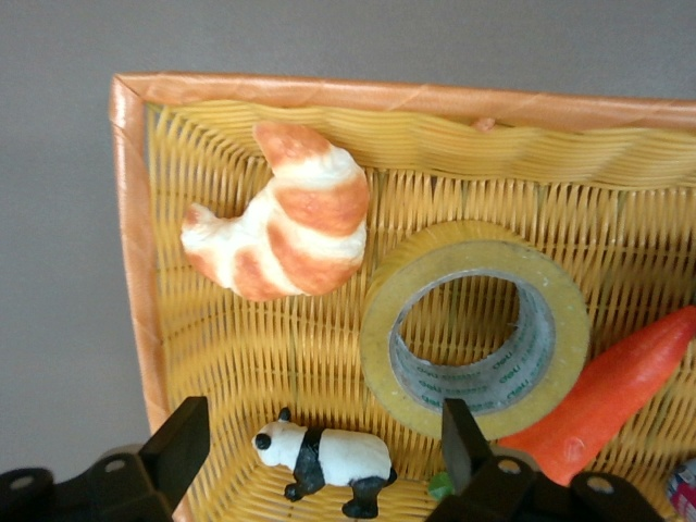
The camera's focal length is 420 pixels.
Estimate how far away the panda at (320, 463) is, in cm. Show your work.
True size ≈ 9.1 cm
Edges: (252, 444), (390, 484)
Size in the image = √((390 - 252)² + (484 - 444)²) = 144 px
Depth = focal length · true size / size in the image = 420 · 9.1 / 144 = 26.5 cm
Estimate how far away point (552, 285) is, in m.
0.198
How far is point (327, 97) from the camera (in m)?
0.174
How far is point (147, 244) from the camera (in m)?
0.206
